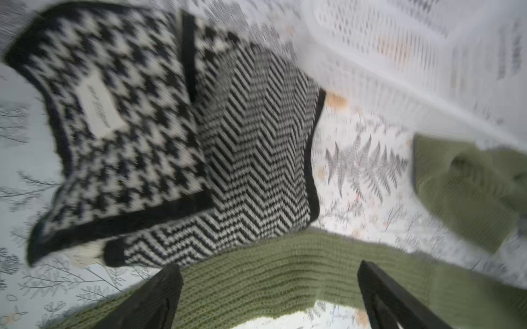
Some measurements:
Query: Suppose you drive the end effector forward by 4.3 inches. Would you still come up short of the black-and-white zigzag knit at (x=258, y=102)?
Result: yes
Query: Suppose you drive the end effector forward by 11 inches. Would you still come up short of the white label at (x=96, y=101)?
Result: no
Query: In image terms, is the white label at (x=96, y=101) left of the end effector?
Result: yes
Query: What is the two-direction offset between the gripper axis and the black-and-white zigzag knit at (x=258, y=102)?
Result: 0.3 inches to the left, then 2.1 inches up
